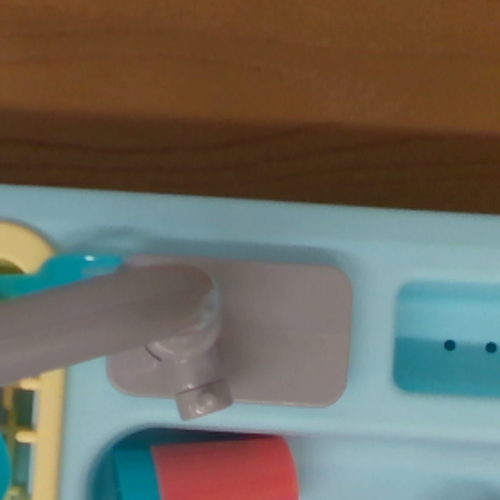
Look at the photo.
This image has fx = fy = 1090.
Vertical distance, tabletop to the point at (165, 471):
3.2 inches
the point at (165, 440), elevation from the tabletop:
2.5 inches
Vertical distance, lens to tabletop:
19.6 inches
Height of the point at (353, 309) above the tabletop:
4.2 inches
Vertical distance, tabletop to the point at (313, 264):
4.6 inches
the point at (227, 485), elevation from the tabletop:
3.1 inches
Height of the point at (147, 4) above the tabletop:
0.0 inches
